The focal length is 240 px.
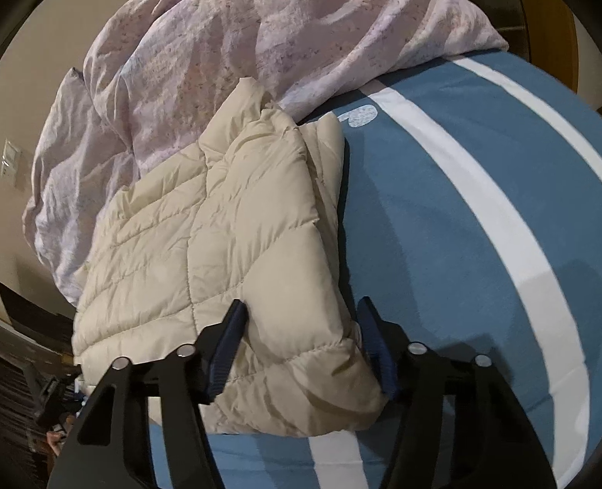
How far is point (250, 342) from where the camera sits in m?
0.10

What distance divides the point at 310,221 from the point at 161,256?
11.6 centimetres

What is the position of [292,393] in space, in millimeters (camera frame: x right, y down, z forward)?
(-4, 60, 82)

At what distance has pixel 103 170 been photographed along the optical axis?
0.978 ft

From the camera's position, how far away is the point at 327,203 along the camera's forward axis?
131 millimetres

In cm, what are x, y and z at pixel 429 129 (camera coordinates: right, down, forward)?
(10.2, -9.1, 15.3)

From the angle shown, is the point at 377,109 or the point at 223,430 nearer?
the point at 223,430

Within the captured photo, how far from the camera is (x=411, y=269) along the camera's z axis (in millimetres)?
119

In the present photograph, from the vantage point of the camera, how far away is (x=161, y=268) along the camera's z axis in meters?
0.15

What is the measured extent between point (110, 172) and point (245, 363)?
1.378ft

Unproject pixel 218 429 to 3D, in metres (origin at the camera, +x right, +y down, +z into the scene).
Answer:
(-0.047, 0.106, 0.099)

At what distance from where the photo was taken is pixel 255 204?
0.13 metres

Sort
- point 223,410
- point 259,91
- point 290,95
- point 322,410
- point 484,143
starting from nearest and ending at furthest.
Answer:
point 322,410, point 223,410, point 484,143, point 259,91, point 290,95

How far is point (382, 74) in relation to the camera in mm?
218

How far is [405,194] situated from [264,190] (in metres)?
0.09

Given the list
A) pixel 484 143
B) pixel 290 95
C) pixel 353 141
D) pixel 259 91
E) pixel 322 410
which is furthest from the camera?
pixel 290 95

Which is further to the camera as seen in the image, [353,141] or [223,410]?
[353,141]

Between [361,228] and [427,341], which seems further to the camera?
[361,228]

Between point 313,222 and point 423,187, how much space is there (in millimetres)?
82

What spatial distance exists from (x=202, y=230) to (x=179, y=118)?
18.9 cm

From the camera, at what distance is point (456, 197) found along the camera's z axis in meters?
0.12

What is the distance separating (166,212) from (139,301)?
80 mm

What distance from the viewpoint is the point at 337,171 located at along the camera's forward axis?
0.490ft
